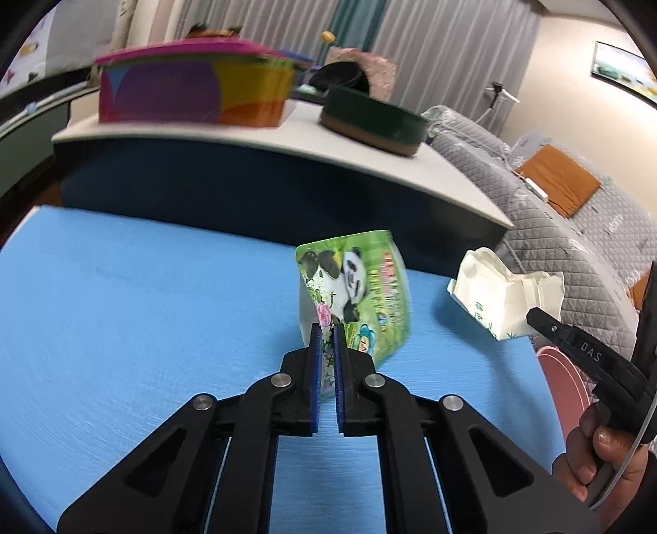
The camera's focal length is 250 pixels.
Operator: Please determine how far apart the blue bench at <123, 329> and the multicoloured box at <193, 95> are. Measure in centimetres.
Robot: Roughly 21.2 cm.
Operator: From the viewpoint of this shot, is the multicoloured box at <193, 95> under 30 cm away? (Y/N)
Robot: Y.
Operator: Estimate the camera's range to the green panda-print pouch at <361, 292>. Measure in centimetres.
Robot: Roughly 14.7 cm.
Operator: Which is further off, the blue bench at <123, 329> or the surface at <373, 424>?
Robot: The blue bench at <123, 329>.
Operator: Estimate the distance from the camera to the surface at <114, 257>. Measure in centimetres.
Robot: Roughly 17.3 cm.
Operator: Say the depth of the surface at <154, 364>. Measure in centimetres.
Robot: Roughly 13.1 cm.
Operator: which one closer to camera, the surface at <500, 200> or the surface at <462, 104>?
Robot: The surface at <500, 200>.
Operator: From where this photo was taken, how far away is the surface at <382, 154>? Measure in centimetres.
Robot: Roughly 25.6 cm.
